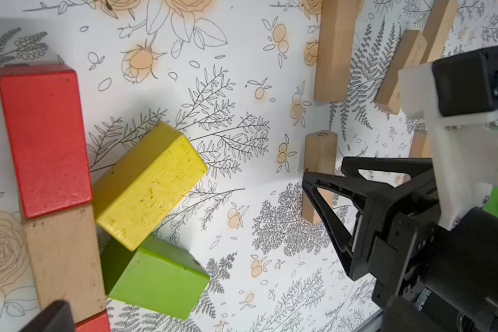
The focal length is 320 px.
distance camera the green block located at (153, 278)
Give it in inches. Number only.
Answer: 7.1
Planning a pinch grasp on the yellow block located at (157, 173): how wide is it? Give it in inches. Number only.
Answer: 1.5
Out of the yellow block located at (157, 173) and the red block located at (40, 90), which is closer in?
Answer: red block
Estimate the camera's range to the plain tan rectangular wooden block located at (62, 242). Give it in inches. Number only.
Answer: 5.8
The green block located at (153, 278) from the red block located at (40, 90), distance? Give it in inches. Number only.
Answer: 4.4
